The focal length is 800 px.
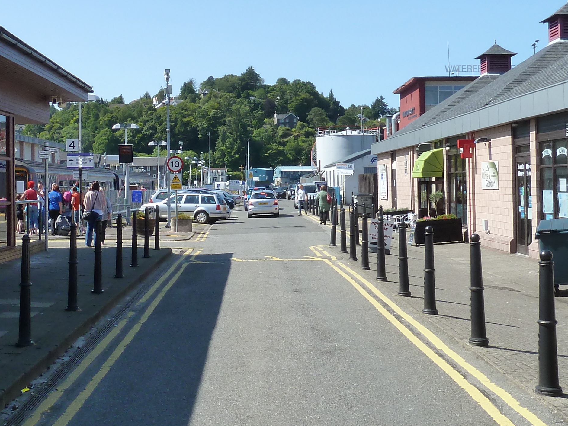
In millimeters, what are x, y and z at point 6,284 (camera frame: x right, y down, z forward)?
(-4789, 1228, 13666)

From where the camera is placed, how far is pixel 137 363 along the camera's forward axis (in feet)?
26.8

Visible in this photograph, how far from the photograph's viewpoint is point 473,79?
5810cm

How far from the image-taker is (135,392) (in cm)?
702

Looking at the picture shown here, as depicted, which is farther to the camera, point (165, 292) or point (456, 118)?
point (456, 118)

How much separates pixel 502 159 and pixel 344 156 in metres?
58.2

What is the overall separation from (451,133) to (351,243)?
25.1ft

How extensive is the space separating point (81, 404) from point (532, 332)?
5.53m

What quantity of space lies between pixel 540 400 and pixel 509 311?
4831mm

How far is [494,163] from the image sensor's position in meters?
21.7

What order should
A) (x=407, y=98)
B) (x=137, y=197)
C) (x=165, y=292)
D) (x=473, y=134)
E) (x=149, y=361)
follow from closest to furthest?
(x=149, y=361) → (x=165, y=292) → (x=473, y=134) → (x=137, y=197) → (x=407, y=98)

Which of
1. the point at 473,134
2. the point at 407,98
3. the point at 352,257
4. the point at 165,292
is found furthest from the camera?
the point at 407,98

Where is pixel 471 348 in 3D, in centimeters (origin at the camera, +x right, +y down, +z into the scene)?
(200, 145, 874)

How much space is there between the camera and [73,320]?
32.6ft

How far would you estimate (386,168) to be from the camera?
38.6 meters

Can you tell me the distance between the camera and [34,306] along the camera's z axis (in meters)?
11.2

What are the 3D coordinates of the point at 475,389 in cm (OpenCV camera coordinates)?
(167, 153, 713)

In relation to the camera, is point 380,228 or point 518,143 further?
point 518,143

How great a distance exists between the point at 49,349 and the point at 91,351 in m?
0.66

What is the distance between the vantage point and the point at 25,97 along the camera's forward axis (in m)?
19.7

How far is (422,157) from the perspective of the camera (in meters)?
27.7

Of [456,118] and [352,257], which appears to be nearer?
[352,257]

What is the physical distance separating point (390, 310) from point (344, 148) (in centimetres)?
6861
